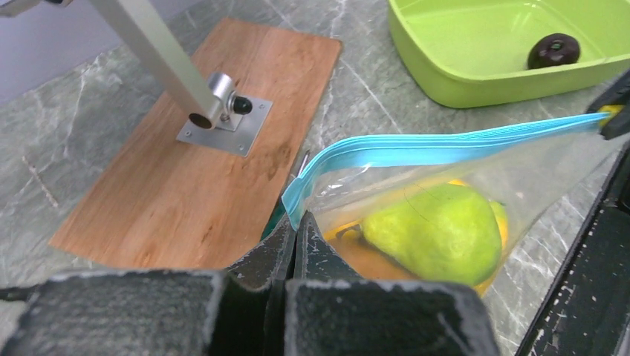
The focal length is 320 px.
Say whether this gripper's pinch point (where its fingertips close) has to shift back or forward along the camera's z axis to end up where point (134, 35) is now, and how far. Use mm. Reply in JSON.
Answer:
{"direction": "forward", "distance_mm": 125}

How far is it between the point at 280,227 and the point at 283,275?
40mm

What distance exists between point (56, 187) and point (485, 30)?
2.322 ft

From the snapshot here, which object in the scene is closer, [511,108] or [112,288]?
[112,288]

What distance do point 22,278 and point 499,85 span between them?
59.8cm

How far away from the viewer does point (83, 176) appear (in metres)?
0.407

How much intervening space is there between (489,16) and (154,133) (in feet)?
2.008

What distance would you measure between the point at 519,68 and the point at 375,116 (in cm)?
26.5

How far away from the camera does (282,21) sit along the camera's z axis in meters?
0.577

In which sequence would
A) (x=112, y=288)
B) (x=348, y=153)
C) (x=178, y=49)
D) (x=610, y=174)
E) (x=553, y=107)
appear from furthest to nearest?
(x=553, y=107) → (x=610, y=174) → (x=178, y=49) → (x=348, y=153) → (x=112, y=288)

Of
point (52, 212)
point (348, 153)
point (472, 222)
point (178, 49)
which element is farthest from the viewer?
point (52, 212)

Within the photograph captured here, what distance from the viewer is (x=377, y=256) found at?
0.226 m

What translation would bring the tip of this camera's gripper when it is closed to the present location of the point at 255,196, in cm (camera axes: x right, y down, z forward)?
(-6.3, 0.2, 23.0)

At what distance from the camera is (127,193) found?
380mm

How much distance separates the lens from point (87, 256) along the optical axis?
0.340m

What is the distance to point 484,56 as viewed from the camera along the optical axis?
531mm

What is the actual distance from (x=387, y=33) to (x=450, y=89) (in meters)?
0.202

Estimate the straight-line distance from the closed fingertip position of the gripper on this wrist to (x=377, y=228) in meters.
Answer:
0.091

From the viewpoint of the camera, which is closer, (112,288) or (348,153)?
(112,288)

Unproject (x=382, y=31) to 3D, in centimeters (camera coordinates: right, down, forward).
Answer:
(12.0, -26.3, 56.5)

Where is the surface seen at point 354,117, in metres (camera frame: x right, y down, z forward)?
(0.057, -0.090, 0.460)

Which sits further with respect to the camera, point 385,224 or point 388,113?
point 388,113

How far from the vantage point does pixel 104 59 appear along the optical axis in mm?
522

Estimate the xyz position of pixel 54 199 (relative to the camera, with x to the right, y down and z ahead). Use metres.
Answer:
(-0.319, 0.024, 0.390)

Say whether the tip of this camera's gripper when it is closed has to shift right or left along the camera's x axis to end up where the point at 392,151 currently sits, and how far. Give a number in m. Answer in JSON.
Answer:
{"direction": "right", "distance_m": 0.042}

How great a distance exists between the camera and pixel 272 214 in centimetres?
36.9

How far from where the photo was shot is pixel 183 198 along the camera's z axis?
1.236 ft
